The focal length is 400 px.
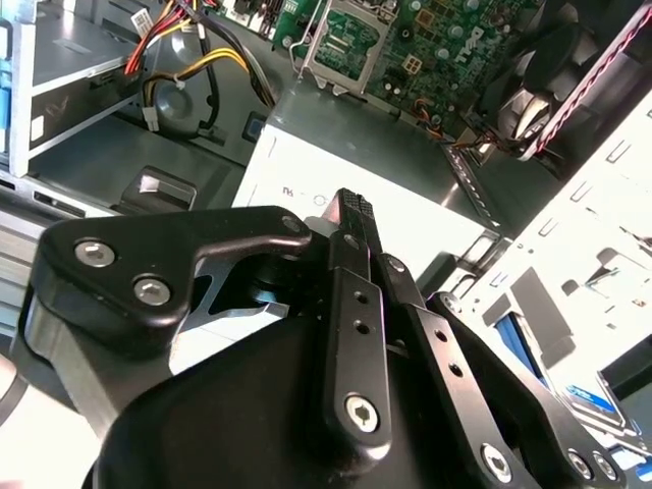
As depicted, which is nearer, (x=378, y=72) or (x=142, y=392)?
(x=142, y=392)

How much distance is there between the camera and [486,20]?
0.282 meters

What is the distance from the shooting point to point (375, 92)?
0.310m

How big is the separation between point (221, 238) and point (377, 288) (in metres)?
0.041

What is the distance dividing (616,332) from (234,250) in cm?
53.3

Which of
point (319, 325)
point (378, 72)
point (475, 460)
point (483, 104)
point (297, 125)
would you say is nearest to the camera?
point (475, 460)

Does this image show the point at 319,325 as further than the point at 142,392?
Yes

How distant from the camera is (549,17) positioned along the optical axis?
0.743ft

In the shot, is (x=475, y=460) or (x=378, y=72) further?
(x=378, y=72)

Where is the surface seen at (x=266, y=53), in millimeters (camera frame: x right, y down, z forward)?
(-45, -146, 310)

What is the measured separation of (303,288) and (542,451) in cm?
7.0

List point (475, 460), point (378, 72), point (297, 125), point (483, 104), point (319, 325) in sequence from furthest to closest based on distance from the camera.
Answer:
point (378, 72), point (483, 104), point (297, 125), point (319, 325), point (475, 460)

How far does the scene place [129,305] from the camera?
0.067m

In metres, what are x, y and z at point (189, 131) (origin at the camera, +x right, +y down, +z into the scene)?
(-0.116, -0.096, 0.347)

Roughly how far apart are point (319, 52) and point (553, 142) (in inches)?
6.77

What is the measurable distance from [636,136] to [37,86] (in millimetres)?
281

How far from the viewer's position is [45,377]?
0.077 metres

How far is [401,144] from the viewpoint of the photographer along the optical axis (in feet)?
0.900

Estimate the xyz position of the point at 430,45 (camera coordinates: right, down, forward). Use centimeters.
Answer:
(7.7, -14.4, 29.2)

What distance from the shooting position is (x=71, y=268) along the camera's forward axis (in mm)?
68

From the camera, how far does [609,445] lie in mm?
327

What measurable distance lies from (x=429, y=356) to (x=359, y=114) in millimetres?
228

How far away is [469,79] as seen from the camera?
30.5cm
